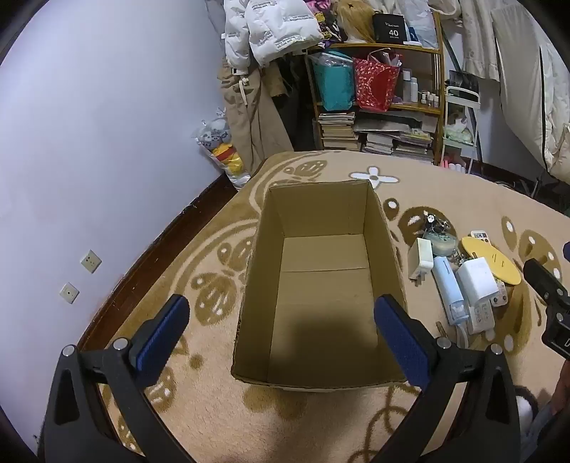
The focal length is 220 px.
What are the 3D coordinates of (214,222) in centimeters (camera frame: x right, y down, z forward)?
(-15.1, -2.3, 48.0)

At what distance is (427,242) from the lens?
271 millimetres

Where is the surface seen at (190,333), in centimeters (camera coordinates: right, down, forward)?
(-14.2, 15.6, 29.4)

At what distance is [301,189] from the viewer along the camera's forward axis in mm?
297

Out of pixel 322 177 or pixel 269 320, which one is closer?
pixel 269 320

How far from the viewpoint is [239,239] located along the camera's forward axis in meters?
0.42

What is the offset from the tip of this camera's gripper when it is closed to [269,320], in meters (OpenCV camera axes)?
(-0.015, 0.073, 0.128)

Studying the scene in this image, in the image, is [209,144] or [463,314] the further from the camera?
[209,144]

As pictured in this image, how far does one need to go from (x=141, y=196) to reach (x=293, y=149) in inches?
33.09

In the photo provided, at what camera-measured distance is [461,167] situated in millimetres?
878

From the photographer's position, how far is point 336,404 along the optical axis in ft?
0.63

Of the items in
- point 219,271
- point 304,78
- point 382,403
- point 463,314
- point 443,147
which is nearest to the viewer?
point 382,403

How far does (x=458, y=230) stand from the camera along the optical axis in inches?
12.03

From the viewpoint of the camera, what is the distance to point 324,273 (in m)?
0.32

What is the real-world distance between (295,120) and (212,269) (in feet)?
3.53

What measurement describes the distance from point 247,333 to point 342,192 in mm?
214

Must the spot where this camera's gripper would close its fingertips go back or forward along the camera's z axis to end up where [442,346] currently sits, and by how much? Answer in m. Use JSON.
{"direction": "back", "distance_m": 0.074}

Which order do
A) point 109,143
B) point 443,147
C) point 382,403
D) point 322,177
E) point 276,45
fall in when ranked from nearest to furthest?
1. point 382,403
2. point 322,177
3. point 276,45
4. point 109,143
5. point 443,147

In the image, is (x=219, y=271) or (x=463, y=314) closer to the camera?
(x=463, y=314)

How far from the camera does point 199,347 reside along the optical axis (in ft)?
0.90

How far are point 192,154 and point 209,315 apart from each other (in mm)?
1050

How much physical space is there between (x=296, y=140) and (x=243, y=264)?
1.04 meters

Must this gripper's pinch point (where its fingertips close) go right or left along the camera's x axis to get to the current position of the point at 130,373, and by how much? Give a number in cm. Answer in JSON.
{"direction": "left", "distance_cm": 4.9}

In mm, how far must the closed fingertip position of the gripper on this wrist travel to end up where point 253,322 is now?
99

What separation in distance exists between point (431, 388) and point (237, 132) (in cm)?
119.8

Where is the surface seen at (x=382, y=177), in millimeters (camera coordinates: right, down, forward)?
(225, -125, 448)

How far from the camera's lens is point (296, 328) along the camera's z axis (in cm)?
26.6
